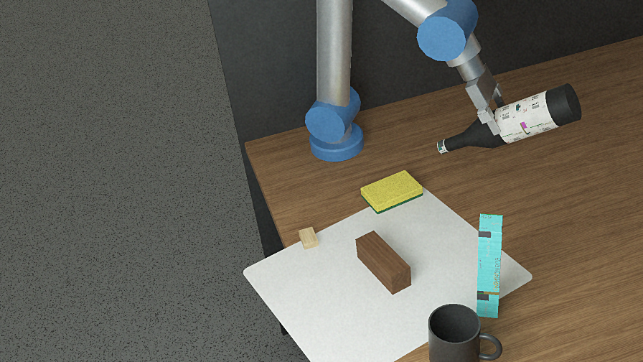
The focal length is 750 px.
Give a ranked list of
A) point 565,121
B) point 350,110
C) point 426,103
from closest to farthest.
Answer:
point 565,121 < point 350,110 < point 426,103

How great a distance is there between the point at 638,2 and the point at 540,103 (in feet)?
2.22

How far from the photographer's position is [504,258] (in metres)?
1.42

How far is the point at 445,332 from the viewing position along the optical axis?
1.27 metres

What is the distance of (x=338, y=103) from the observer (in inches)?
64.56

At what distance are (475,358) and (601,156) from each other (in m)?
0.64

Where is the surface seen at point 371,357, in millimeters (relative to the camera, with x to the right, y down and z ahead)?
(85, 300, 1274)

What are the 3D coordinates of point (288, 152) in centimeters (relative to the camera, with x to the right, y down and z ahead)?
(-7.9, -6.7, 176.3)

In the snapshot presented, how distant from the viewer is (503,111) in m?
1.51

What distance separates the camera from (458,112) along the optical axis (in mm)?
1813

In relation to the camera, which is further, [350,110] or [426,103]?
[426,103]

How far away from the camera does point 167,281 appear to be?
2495 mm

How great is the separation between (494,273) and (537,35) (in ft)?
2.87

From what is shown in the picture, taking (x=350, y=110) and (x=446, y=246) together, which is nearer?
(x=446, y=246)

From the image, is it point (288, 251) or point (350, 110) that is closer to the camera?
point (288, 251)

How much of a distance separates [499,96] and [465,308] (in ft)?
1.73

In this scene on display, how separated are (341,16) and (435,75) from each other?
1.468 ft

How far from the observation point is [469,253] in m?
1.44

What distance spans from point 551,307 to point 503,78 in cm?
76.7

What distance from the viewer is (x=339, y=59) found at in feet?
5.14

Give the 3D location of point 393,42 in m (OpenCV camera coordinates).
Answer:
(0.171, -0.330, 1.777)

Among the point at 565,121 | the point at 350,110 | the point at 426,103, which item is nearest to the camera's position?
the point at 565,121

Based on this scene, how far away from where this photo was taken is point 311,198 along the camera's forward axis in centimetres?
162.1
